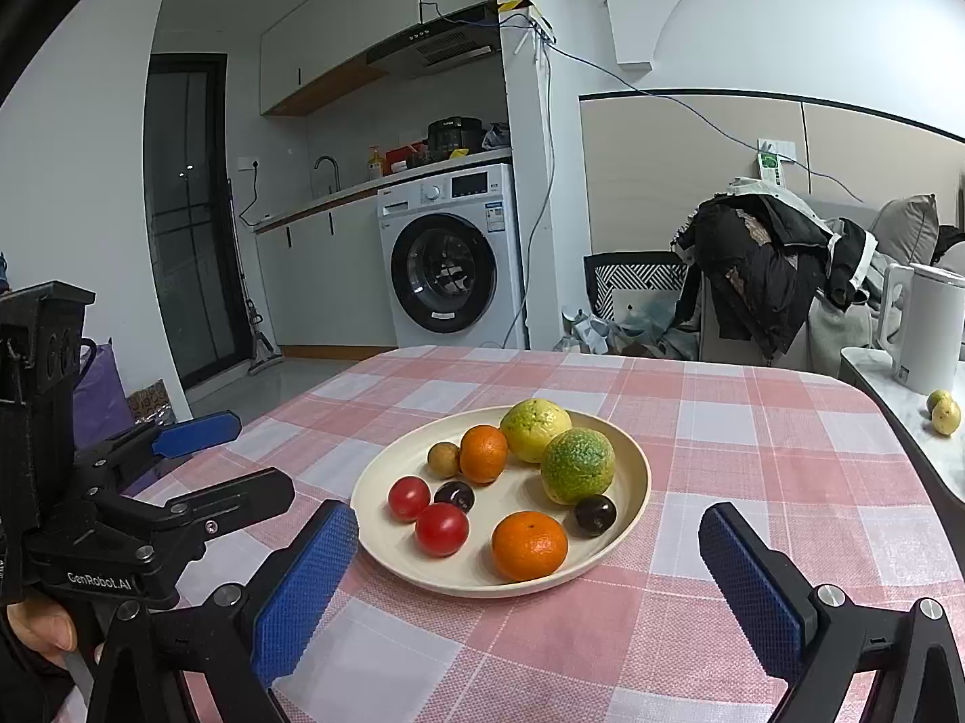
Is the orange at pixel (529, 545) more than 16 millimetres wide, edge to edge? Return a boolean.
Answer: true
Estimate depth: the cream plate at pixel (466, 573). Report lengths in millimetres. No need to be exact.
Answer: 217
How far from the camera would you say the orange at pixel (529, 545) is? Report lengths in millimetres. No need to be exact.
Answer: 198
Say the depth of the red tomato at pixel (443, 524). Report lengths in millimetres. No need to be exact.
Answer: 227
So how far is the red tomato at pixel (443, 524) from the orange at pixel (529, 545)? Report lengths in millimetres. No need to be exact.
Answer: 57
